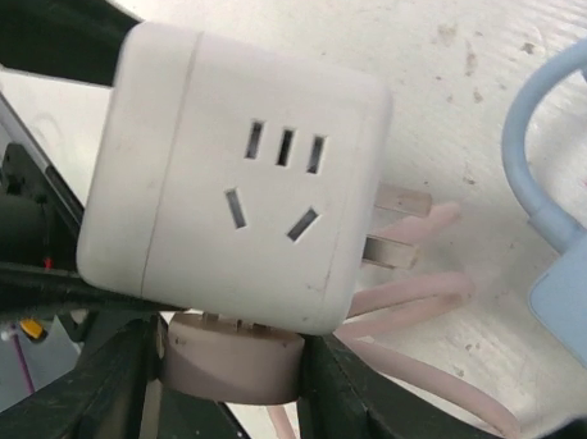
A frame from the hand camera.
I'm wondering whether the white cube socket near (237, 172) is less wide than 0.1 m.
Yes.

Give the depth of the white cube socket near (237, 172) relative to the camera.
111 mm.

